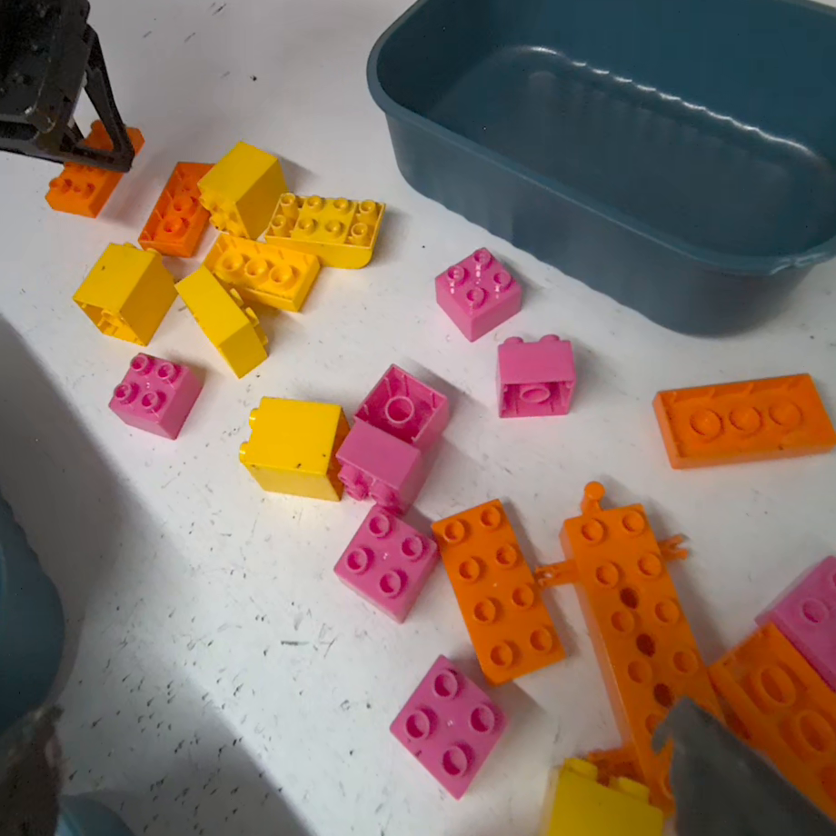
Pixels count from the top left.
Rotate this picture by 180°. Which side is the pink square lego at column 446, row 727 on relative to the orange brick at column 749, row 420, right or left?
(A) left
(B) right
(B)
To nest the pink square lego at column 446, row 727 onto the orange brick at column 749, row 420, which horizontal direction must the pink square lego at column 446, row 727 move as the camera sees it: right or left?
(A) left
(B) right
(B)
